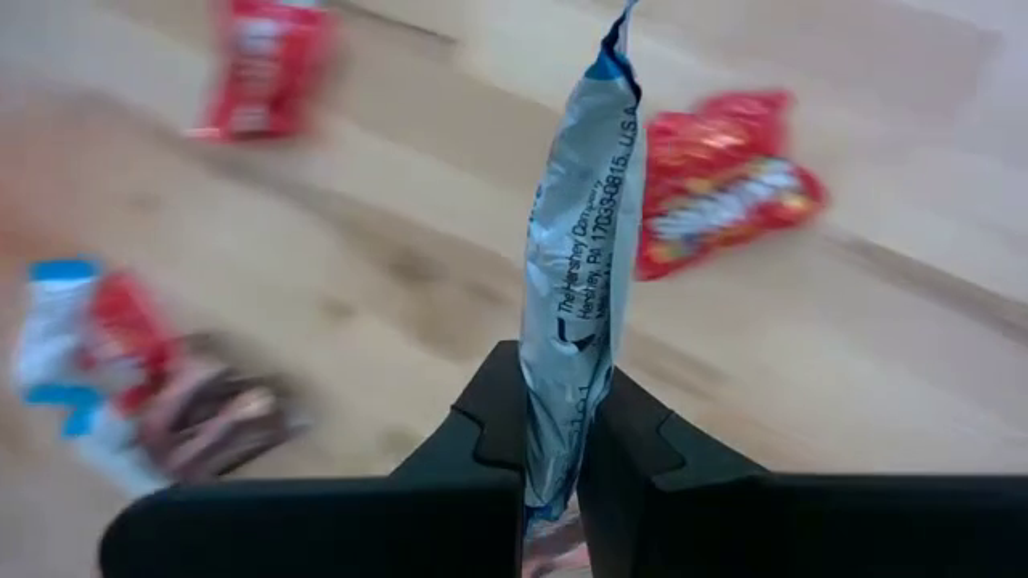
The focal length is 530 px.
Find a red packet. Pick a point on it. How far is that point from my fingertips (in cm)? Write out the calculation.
Where the fingertips would meet: at (562, 376), depth ≈ 10.9 cm
Red packet: at (730, 191), depth ≈ 21.0 cm
Ahead = object depth - fingertip depth = 21.0 - 10.9 = 10.1 cm
Right of the fingertips ≈ 7.7 cm
Down from the fingertips ≈ -5.7 cm
Straight-line distance = √(ahead² + right² + down²) = √(10.1² + 7.7² + (-5.7)²) = 13.9 cm
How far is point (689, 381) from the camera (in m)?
0.23
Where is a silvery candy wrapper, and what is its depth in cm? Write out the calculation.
Location: (583, 222)
Opposite edges: (525, 250), (631, 266)
Span in pixels = √((631 - 525)² + (266 - 250)²) = 107 px
Real span ≈ 1.7 cm
Distance from the camera = focal length × real span / span in pixels = 530 × 1.7 / 107 = 8.4 cm
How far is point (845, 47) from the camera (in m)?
0.21
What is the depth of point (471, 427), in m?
0.07
